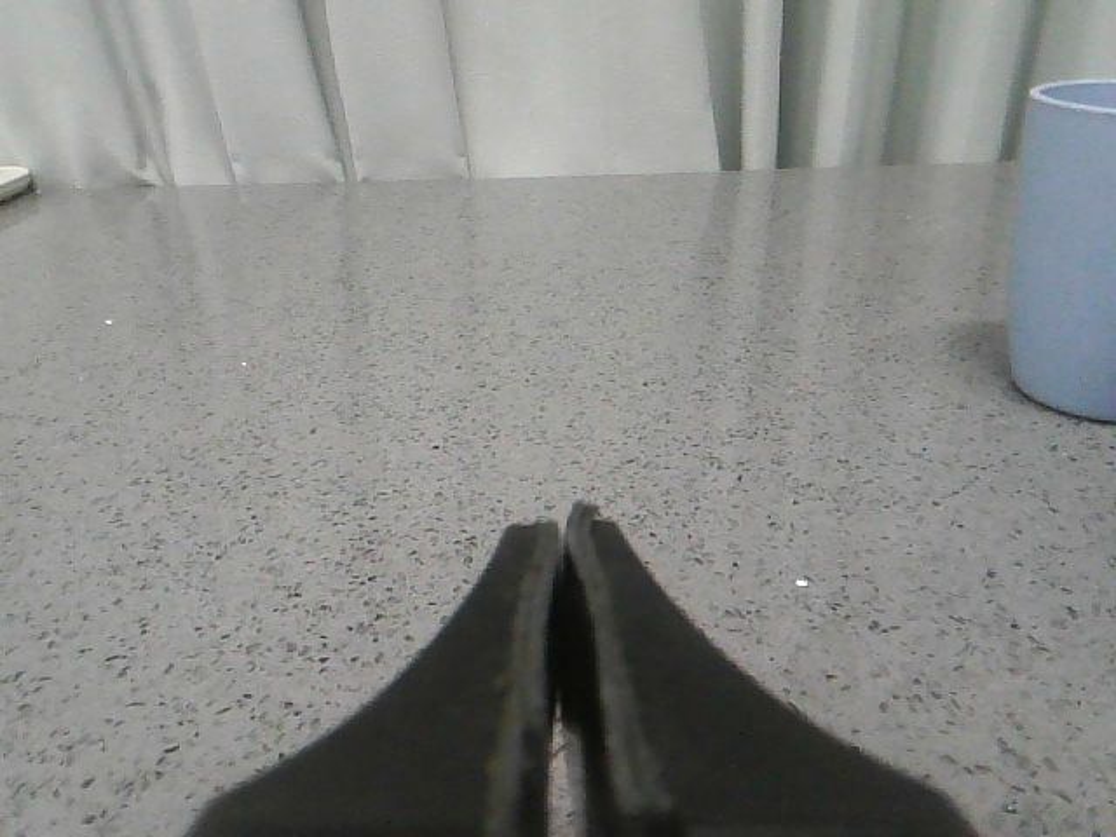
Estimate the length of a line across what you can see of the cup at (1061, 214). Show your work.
Real span ≈ 11.4 cm
Opposite edges: (1061, 82), (1061, 410)
Span in pixels = 410 − 82 = 328 px
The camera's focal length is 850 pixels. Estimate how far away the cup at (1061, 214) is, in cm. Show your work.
Distance from the camera = focal length × real span ÷ span in pixels = 850 × 11.4 ÷ 328 = 29.5 cm
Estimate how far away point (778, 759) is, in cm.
6.4
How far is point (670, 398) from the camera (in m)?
0.325
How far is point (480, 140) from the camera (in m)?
0.666
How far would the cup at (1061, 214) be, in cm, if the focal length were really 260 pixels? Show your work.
Distance from the camera = focal length × real span ÷ span in pixels = 260 × 11.4 ÷ 328 = 9.0 cm
